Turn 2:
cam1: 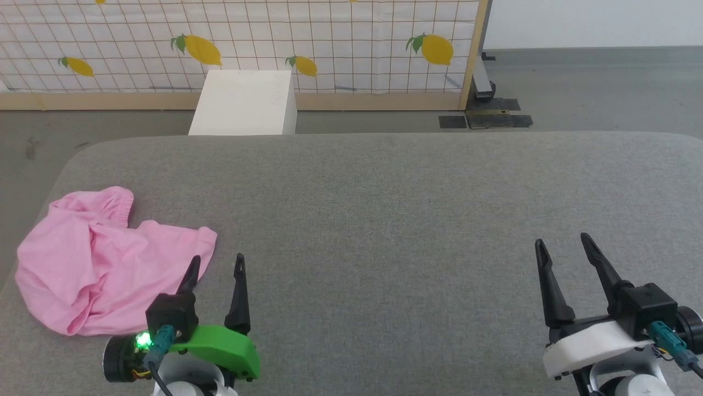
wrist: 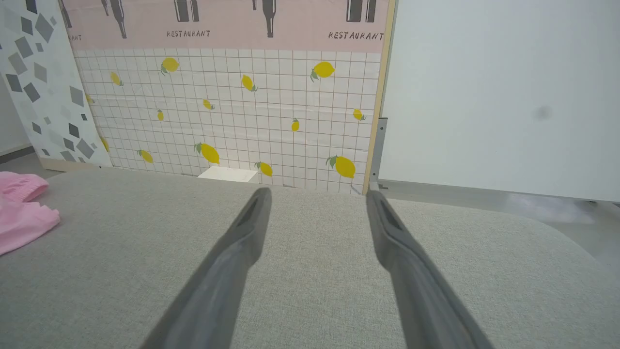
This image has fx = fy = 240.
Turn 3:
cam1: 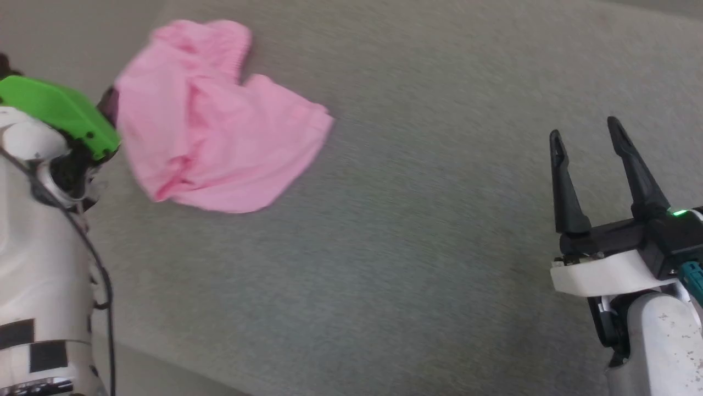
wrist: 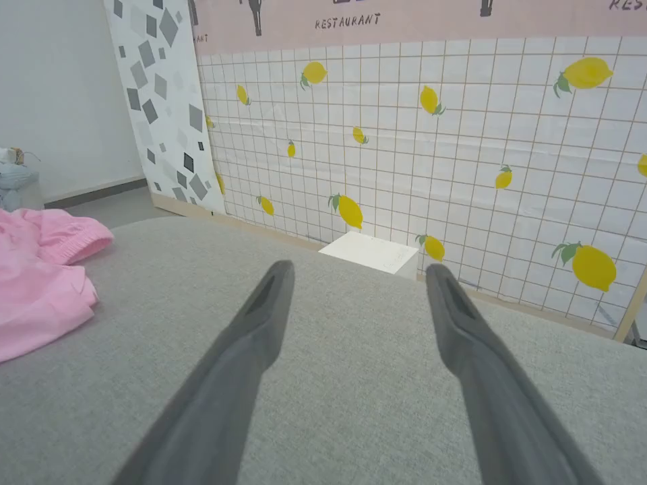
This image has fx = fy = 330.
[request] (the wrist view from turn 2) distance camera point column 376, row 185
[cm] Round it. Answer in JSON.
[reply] {"result_cm": 106}
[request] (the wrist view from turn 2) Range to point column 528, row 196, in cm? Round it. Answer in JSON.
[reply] {"result_cm": 101}
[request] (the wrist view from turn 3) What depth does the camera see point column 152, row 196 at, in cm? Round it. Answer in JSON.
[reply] {"result_cm": 164}
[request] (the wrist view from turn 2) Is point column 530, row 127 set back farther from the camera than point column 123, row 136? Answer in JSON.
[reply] {"result": false}
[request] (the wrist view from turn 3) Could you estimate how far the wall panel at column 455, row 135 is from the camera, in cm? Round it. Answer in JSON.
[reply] {"result_cm": 69}
